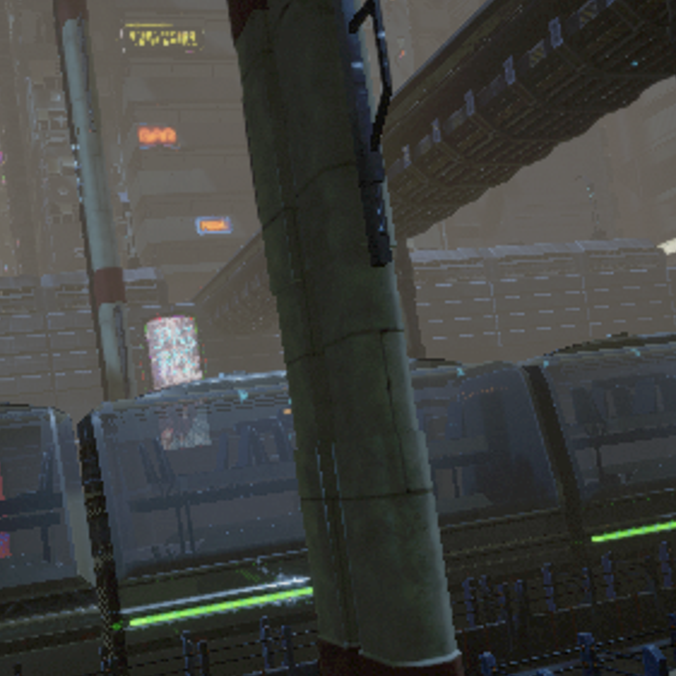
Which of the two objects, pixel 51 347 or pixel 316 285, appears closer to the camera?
pixel 316 285

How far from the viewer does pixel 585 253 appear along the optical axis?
49021 millimetres

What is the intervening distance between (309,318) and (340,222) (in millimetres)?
1460

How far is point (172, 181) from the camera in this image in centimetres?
4866

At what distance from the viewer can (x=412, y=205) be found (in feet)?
74.8

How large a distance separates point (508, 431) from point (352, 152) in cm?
806

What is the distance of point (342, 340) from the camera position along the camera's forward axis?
8744 millimetres

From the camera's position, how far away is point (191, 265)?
4803cm

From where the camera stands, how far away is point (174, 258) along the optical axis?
4803 cm

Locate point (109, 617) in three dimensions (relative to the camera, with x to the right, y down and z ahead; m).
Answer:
(-3.71, 4.56, 11.63)

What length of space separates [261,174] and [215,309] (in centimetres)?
2690

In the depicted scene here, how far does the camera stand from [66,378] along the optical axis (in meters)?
33.9

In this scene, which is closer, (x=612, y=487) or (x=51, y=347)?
(x=612, y=487)

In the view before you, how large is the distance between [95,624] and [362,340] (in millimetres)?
5784

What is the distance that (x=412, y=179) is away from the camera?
22012mm

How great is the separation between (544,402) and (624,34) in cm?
679

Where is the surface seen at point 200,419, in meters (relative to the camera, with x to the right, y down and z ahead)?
(-6.75, 4.03, 36.60)

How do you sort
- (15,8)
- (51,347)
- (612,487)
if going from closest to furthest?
(612,487), (51,347), (15,8)

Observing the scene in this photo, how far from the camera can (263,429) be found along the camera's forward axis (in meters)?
14.7

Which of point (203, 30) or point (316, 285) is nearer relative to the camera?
point (316, 285)

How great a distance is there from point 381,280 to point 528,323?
3819 cm

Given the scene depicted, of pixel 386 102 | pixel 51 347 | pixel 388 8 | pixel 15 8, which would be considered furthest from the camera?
pixel 388 8

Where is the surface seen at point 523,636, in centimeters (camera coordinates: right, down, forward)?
(270, 454, 1187)
